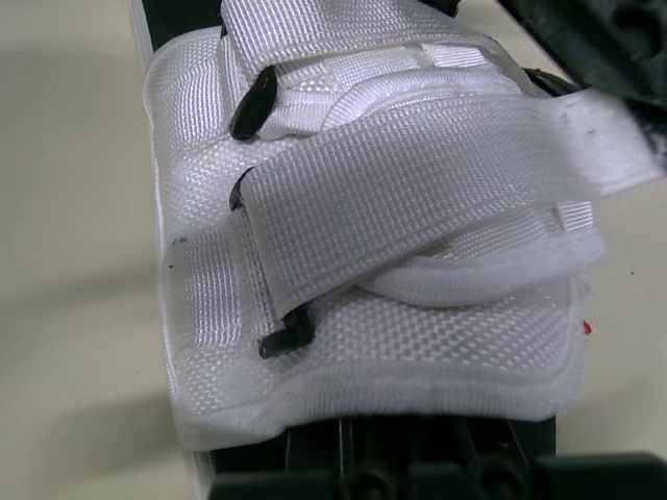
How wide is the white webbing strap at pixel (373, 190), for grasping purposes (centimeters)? 2.2
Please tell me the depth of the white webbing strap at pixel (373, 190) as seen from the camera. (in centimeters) 6.3
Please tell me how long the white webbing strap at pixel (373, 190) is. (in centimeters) 6.8
